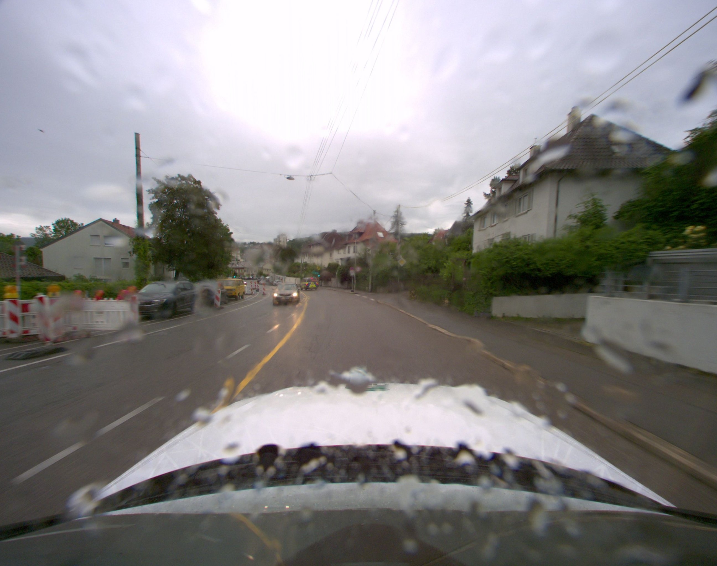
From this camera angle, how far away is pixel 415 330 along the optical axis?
8299mm

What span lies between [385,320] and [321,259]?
202 ft

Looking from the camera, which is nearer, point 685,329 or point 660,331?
point 685,329

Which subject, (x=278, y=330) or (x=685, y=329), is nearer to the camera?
(x=685, y=329)

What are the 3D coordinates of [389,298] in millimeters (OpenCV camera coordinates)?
(2015, 1290, 20653)

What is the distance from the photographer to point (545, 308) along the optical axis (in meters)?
10.0

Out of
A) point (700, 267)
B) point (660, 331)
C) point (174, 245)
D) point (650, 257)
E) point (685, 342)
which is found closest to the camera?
point (685, 342)

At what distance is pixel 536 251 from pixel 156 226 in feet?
125

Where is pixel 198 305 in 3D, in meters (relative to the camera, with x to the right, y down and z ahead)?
(-9.37, 1.37, 15.23)

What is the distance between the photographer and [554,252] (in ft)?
31.9

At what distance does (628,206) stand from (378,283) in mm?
20383

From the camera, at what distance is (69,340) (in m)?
6.25

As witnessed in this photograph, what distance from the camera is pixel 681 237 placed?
11596mm

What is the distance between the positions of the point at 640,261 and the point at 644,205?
5.31 m

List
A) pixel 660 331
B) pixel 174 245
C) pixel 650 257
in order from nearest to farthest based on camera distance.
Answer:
1. pixel 660 331
2. pixel 650 257
3. pixel 174 245

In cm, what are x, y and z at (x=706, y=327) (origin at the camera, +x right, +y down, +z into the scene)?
(522, 69, 408)

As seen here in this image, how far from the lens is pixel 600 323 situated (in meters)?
5.82

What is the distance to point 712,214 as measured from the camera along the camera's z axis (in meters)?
10.7

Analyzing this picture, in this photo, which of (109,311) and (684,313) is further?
(109,311)

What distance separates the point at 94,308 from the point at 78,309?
40 centimetres

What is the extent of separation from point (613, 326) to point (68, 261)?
4839 centimetres

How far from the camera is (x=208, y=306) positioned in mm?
15624

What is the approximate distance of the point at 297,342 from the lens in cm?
686
